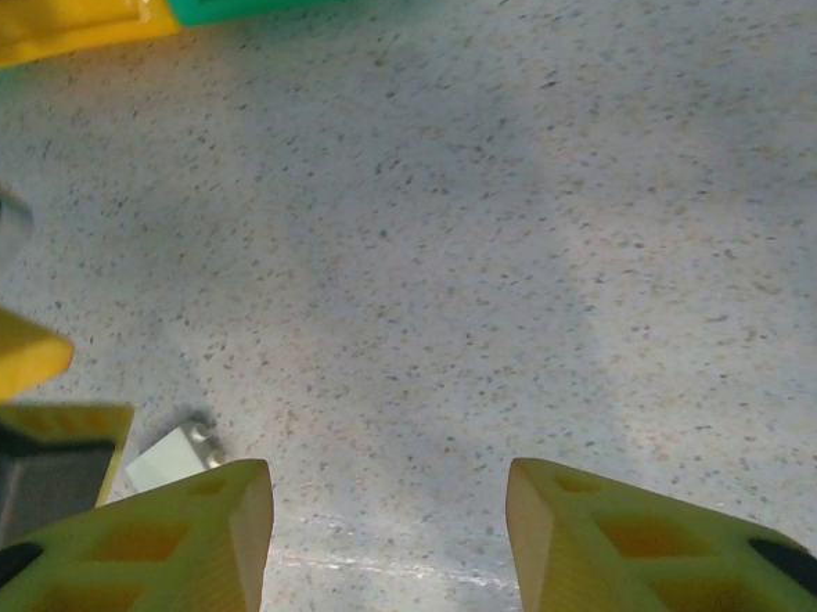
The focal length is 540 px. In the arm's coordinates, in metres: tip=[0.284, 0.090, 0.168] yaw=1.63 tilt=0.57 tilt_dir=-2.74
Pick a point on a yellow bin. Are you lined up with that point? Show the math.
Yellow bin: pixel (4, 24)
Going straight down, the gripper lands at: (462, 386)
Error right in the picture ≈ -0.216 m
Error up in the picture ≈ 0.179 m
Picture right, in the arm's axes = (cos(yaw), sin(yaw)) = (cos(1.63), sin(1.63)) = (-0.059, 0.998)
Picture up, in the arm's axes = (-sin(yaw), cos(yaw)) = (-0.998, -0.059)
Move = error right · picture right + error up · picture up = -0.216 · (-0.059, 0.998) + 0.179 · (-0.998, -0.059) = (-0.166, -0.226) m
Target = tip + move = (0.284, 0.090) + (-0.166, -0.226) = (0.118, -0.136) m
Length of the move = √((-0.166)² + (-0.226)²) = 0.280 m
Lined up (within 0.02 m)? 0.280 ≥ 0.02, so no
